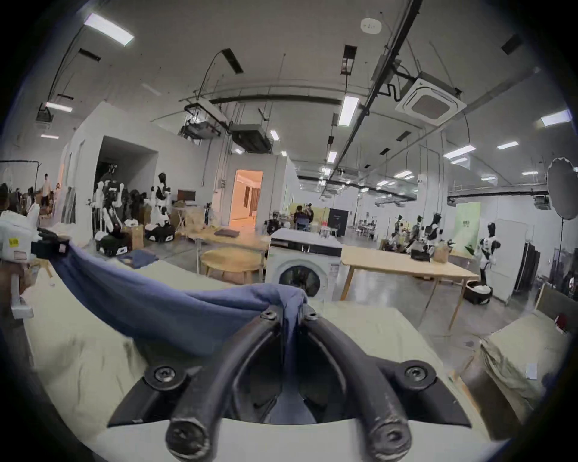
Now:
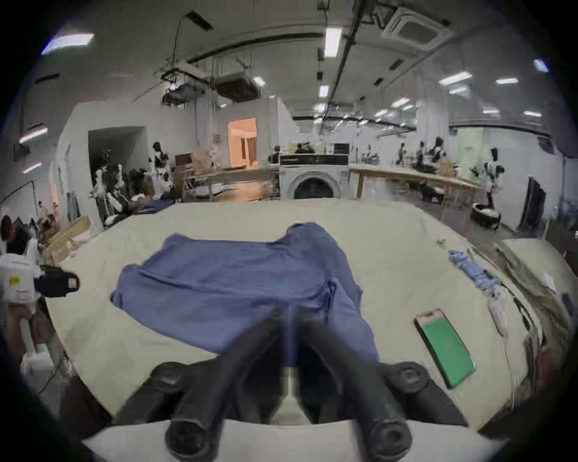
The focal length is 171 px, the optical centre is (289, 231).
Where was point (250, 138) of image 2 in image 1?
[255, 188]
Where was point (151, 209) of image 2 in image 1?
[133, 262]
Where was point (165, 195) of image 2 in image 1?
[158, 229]
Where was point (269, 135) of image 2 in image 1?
[273, 192]
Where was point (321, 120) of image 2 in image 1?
[325, 183]
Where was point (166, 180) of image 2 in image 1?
[163, 213]
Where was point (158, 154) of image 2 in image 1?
[161, 186]
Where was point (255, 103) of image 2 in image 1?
[265, 157]
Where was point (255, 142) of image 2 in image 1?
[258, 193]
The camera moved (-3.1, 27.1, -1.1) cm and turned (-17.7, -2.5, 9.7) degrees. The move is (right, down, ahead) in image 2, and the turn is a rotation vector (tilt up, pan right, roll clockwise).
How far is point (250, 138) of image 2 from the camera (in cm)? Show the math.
Match in image 1: (255, 188)
Lens distortion: too large to triangulate
Estimated depth ≈ 567.8 cm
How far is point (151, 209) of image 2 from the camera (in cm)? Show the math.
Match in image 1: (133, 262)
Lens distortion: too large to triangulate
Estimated depth ≈ 92.1 cm
